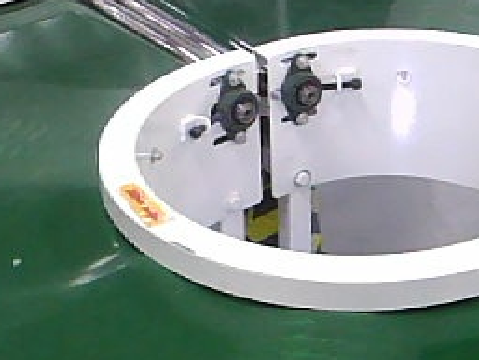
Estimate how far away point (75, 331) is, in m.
0.81
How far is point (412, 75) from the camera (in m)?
1.34
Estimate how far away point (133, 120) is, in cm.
108.6
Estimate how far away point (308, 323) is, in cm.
80.9
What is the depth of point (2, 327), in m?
0.82
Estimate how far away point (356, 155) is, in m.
1.40
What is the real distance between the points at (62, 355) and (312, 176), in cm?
64.2
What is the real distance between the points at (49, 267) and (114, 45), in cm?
55.4
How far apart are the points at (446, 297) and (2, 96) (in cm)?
74.2
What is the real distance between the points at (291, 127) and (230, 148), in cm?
11.0
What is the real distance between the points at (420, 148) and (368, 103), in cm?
10.9
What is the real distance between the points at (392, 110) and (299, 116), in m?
0.14
